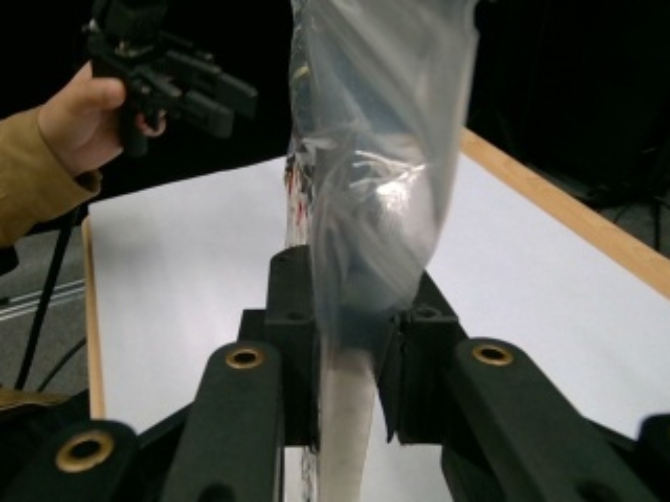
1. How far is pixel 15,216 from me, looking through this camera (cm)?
42.3
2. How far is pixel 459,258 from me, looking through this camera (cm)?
49.2
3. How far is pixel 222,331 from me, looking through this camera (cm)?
41.9
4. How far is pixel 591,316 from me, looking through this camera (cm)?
43.1
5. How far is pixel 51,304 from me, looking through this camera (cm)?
134.3
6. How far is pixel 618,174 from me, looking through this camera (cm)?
157.1
